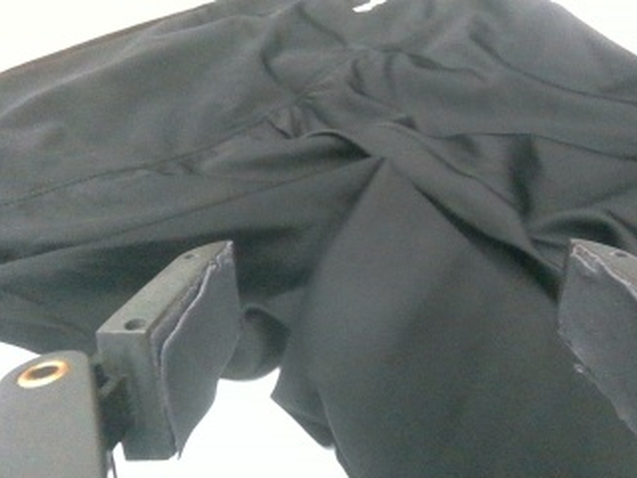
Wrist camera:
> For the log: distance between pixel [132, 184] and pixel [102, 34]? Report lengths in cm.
Roughly 15.9 cm.
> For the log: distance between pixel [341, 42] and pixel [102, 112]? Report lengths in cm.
Roughly 14.0 cm.
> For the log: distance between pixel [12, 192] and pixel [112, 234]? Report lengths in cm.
Roughly 5.8 cm.
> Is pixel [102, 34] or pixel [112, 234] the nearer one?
Pixel [112, 234].
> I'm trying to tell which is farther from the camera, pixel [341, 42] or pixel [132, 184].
I think pixel [341, 42].
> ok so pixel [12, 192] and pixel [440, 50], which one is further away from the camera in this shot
Pixel [440, 50] sits farther back.
